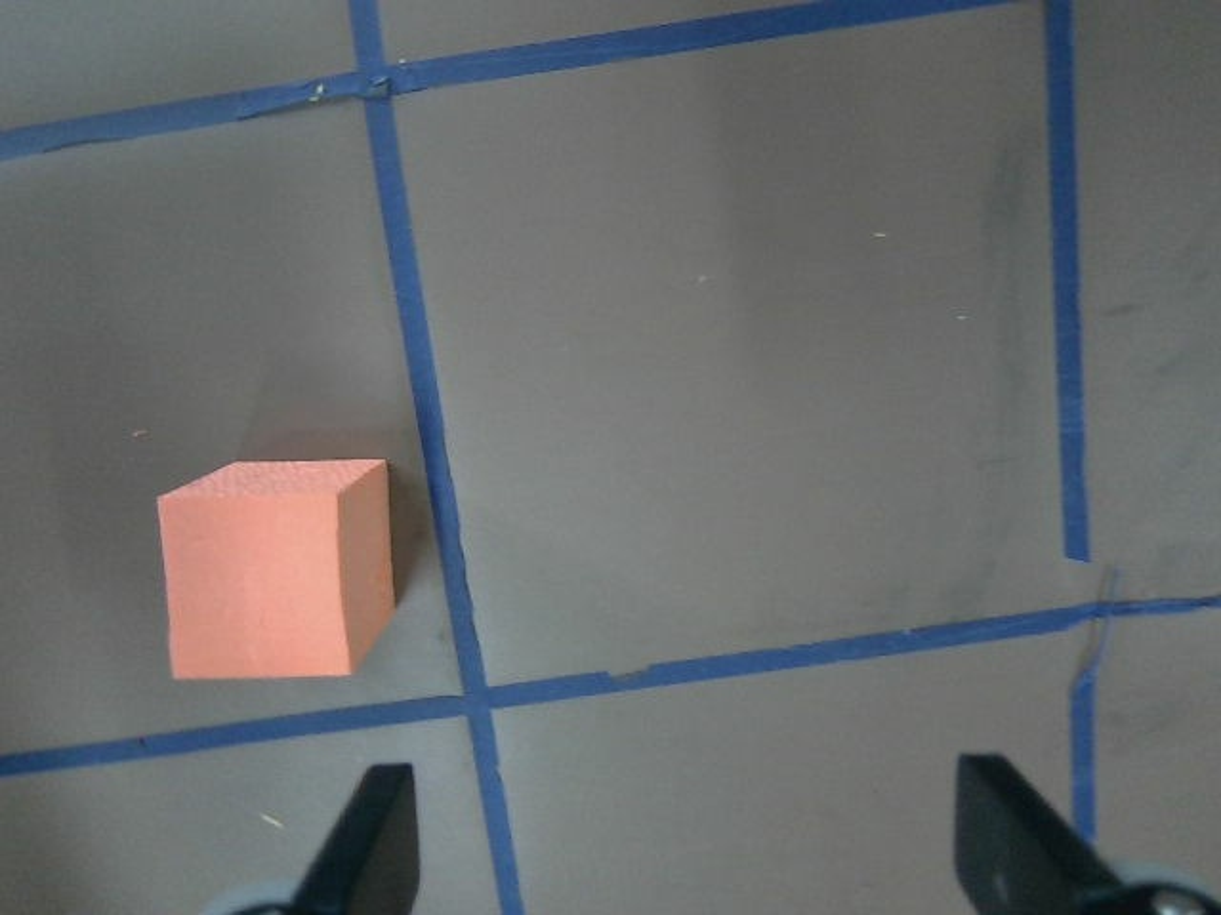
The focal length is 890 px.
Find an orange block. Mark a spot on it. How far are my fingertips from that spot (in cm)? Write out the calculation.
Where the fingertips would meet: pixel (680, 779), depth ≈ 16.0 cm
Orange block: pixel (279, 567), depth ≈ 28.5 cm
Ahead = object depth - fingertip depth = 28.5 - 16.0 = 12.5 cm
Right of the fingertips ≈ -11.9 cm
Down from the fingertips ≈ -2.3 cm
Distance = sqrt(ahead^2 + right^2 + down^2) = sqrt(12.5^2 + (-11.9)^2 + (-2.3)^2) = 17.4 cm
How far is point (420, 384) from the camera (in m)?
0.333
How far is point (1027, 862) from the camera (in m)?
0.120
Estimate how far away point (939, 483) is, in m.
0.342
